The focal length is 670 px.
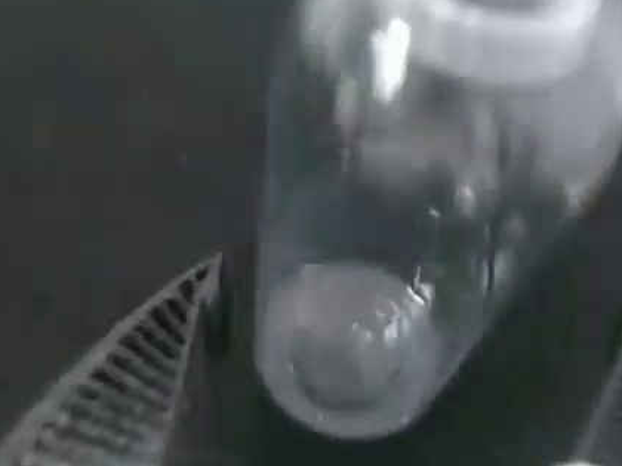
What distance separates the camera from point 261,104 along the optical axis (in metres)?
0.173

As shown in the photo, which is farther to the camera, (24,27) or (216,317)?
(24,27)

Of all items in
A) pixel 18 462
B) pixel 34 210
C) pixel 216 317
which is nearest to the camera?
pixel 18 462

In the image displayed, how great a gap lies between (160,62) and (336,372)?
96 mm

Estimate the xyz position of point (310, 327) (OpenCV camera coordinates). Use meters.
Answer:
(0.000, 0.020, 0.140)

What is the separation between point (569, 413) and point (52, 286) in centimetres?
10.8

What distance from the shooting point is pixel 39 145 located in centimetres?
16.2

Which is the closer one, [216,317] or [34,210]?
[216,317]

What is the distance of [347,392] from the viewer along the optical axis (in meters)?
0.134

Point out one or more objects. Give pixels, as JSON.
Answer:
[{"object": "clear uncapped bottle", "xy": [436, 135]}]

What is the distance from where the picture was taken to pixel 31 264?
0.145m

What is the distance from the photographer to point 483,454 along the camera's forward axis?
0.131m

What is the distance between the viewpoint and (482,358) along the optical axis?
0.461ft

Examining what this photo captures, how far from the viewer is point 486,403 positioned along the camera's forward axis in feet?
0.445

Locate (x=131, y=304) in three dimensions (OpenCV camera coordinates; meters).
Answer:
(-0.037, 0.015, 0.140)

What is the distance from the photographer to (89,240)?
14.9 centimetres

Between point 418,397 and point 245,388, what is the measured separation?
34 millimetres
